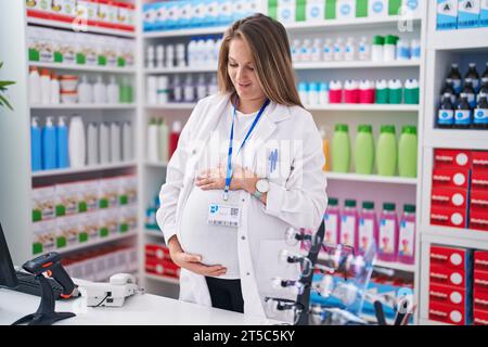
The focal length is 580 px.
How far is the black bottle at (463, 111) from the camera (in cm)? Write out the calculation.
Edge pixels: (464, 94), (462, 128)
Real size ≈ 17.7 cm
Apparent size = √((464 - 462)² + (128 - 94)²) = 34 px
Distance = focal length × real size / apparent size = 580 × 17.7 / 34 = 301.9 cm
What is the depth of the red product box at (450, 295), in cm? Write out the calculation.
Edge pixels: (429, 292), (466, 297)
Real size ≈ 20.9 cm
Apparent size = √((466 - 429)² + (297 - 292)²) = 37 px
Distance = focal length × real size / apparent size = 580 × 20.9 / 37 = 327.6 cm
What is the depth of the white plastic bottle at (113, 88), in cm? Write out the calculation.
Edge pixels: (112, 75), (113, 103)
Real size ≈ 20.0 cm
Apparent size = √((113 - 112)² + (103 - 75)²) = 28 px
Distance = focal length × real size / apparent size = 580 × 20.0 / 28 = 414.3 cm
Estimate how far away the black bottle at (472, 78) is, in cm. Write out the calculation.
Edge pixels: (475, 63), (475, 91)
Real size ≈ 15.6 cm
Apparent size = 91 - 63 = 28 px
Distance = focal length × real size / apparent size = 580 × 15.6 / 28 = 323.1 cm
